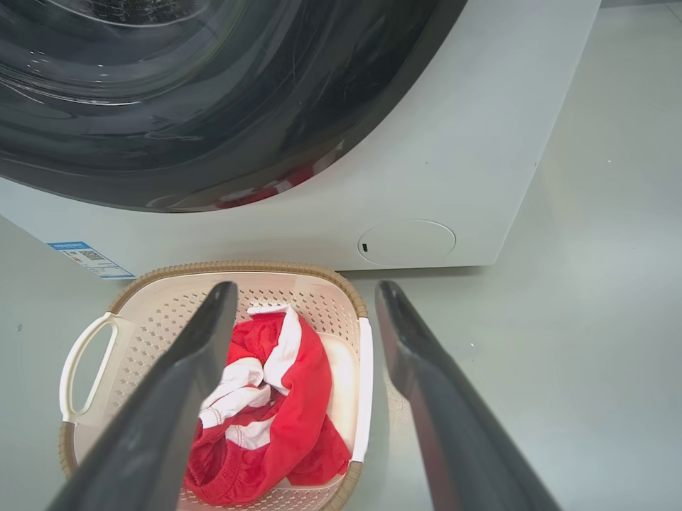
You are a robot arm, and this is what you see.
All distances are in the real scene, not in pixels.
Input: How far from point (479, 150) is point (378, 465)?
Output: 34.8 centimetres
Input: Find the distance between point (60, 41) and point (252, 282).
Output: 27.0 centimetres
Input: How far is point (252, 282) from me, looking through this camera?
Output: 39.1 centimetres
